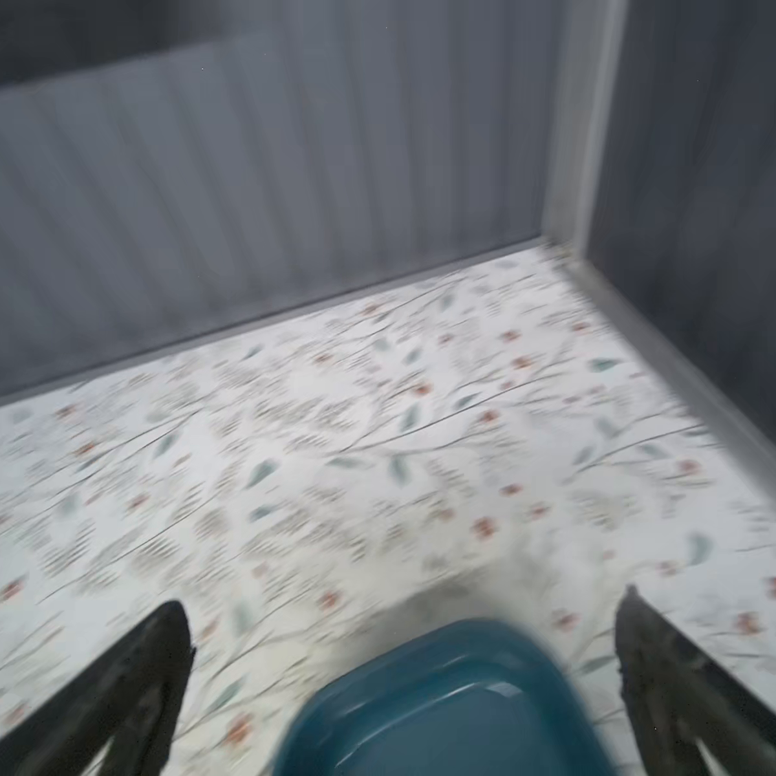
Question: Is the deep teal plastic tub at [463, 704] positioned less than 0.09m from the arm's fingertips?
(A) Yes
(B) No
Answer: B

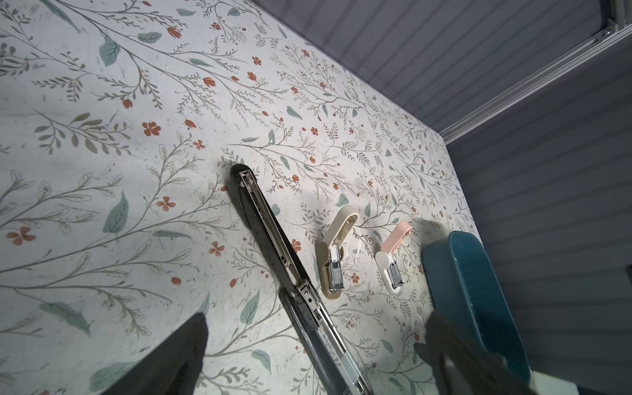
Question: Is the pink stapler at [387, 254] positioned less than 0.1m from the arm's fingertips?
(A) No
(B) Yes
Answer: A

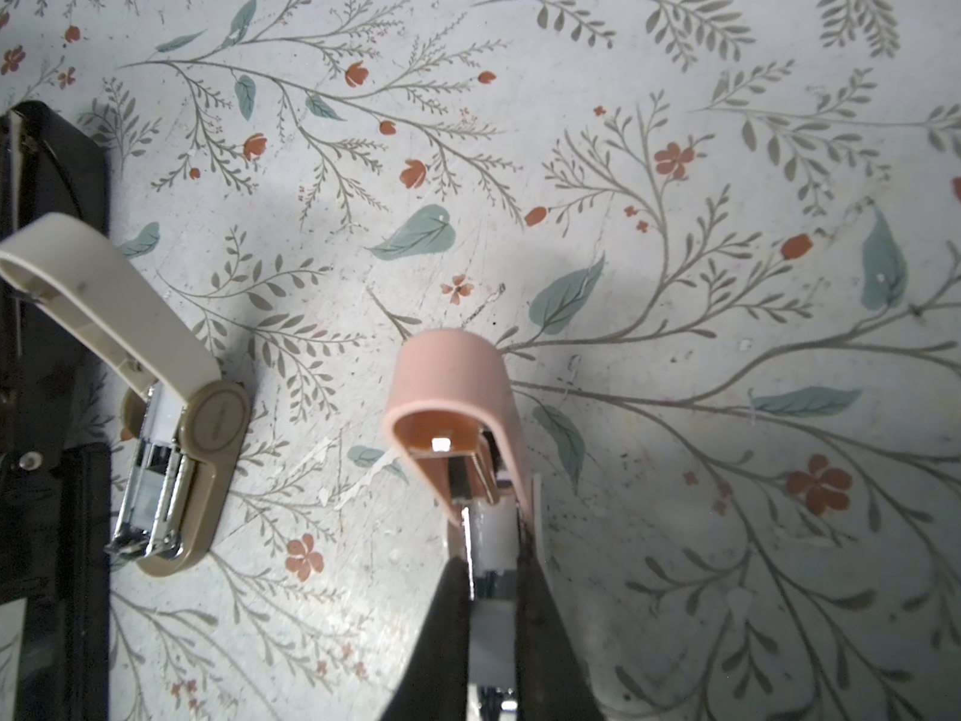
Question: Is the small pink stapler at [494, 644] positioned less than 0.04m from the arm's fingertips?
(A) No
(B) Yes
Answer: B

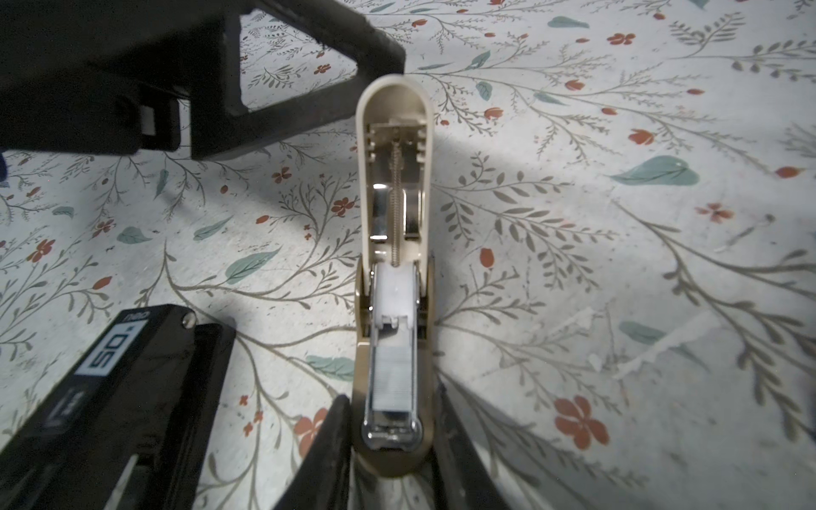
Question: Is the beige stapler at [392, 397] positioned less than 0.03m from the arm's fingertips?
(A) Yes
(B) No
Answer: A

